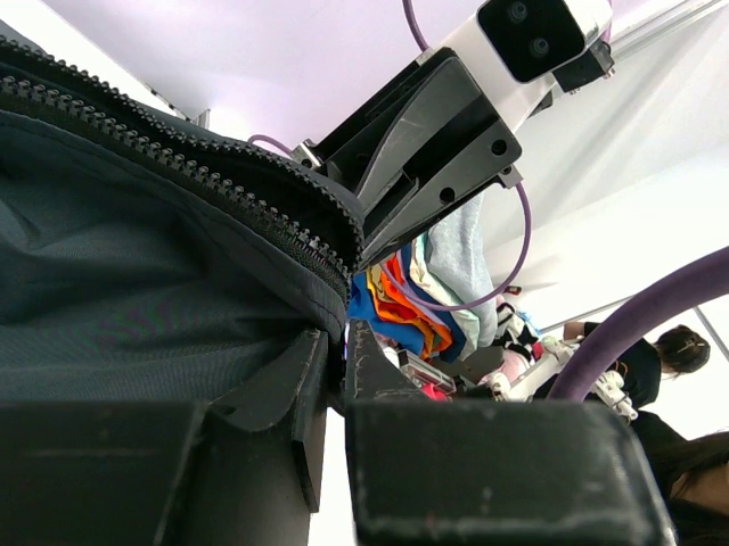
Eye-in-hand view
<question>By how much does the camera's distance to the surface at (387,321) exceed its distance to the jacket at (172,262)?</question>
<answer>70.9 cm</answer>
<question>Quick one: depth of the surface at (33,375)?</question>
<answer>13.0 cm</answer>
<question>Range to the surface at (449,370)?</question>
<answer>110.3 cm</answer>
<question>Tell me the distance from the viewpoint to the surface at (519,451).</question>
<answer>3.1 cm</answer>
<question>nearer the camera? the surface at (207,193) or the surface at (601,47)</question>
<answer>the surface at (207,193)</answer>
